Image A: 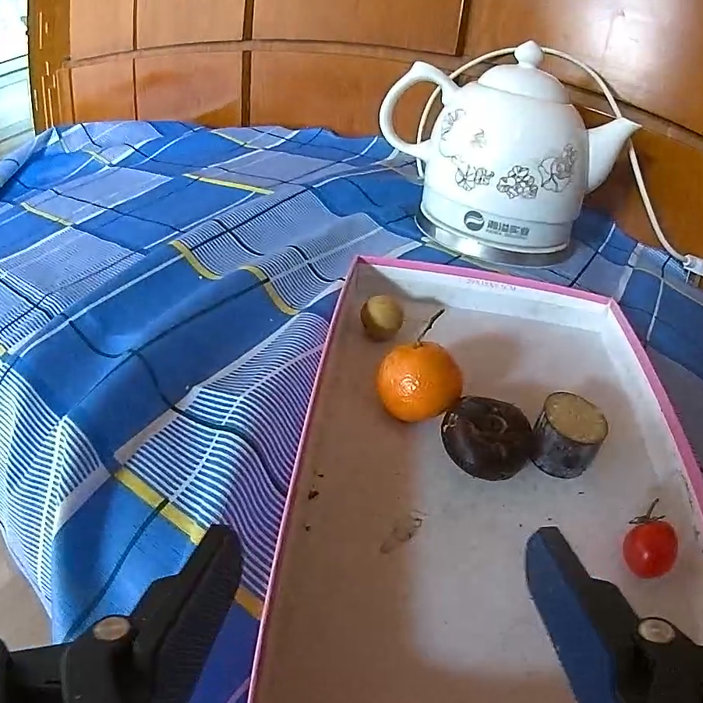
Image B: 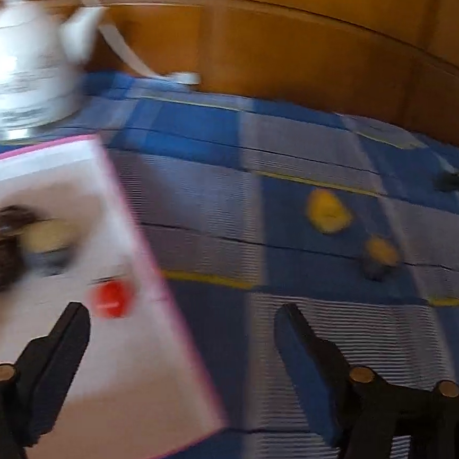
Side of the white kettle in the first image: right.
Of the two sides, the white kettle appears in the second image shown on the left.
